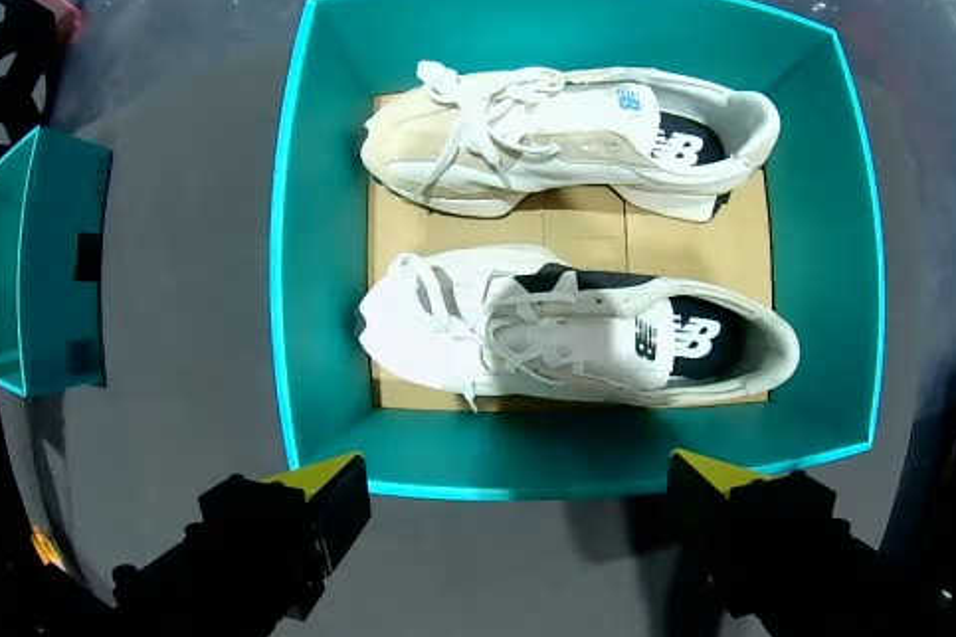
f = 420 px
how wide the white shoe at (578, 335) is?
A: 170 millimetres
B: 81 millimetres
B
